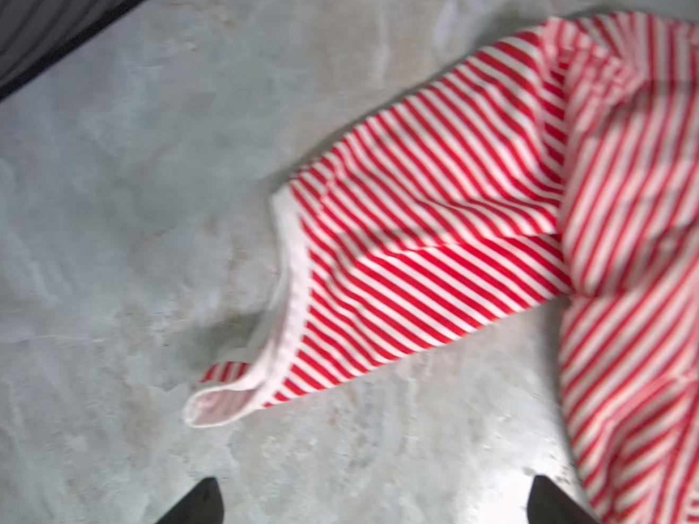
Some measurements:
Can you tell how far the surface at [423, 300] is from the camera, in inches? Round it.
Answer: About 9 in
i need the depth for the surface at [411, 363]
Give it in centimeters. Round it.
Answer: About 25 cm
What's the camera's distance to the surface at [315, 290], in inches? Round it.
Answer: About 10 in
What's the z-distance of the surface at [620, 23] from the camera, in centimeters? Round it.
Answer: About 21 cm
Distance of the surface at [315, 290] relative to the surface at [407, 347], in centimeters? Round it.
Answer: About 7 cm
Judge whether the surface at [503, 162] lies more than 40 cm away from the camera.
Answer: No
